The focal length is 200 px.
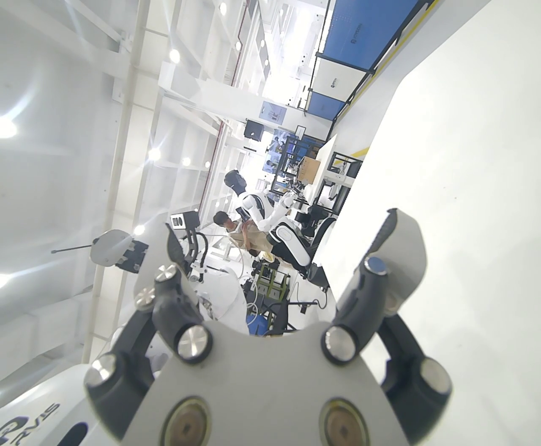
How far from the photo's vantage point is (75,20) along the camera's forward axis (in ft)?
7.745

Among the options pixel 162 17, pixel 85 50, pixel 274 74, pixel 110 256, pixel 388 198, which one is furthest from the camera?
pixel 274 74

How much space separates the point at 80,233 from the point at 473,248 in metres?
4.471

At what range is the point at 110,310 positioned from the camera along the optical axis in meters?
3.582

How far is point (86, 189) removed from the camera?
2966 mm

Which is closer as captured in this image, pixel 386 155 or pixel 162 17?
pixel 386 155

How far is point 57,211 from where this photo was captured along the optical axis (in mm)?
2676

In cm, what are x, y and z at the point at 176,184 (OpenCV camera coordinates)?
(-238.8, -69.6, 462.8)

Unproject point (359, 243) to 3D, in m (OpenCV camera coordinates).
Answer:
(0.195, 0.071, 0.435)

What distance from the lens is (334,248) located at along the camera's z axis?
58.4 centimetres

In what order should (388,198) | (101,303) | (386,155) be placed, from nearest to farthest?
(388,198), (386,155), (101,303)

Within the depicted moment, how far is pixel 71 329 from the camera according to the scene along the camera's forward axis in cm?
340.2

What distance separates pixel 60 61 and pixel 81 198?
1.811 meters

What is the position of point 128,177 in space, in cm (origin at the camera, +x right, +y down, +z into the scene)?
(-256.5, -62.5, 330.6)

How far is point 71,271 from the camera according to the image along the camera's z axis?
3147 mm

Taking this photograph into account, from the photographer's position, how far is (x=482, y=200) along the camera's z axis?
201mm

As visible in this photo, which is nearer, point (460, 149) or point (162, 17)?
point (460, 149)

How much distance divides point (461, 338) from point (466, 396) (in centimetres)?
4.3

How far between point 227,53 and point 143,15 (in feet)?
6.827

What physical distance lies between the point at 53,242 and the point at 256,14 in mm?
6339

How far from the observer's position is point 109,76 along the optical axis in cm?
283.2

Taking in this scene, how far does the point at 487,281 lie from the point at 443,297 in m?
0.046

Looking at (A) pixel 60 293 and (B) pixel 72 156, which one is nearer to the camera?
(B) pixel 72 156
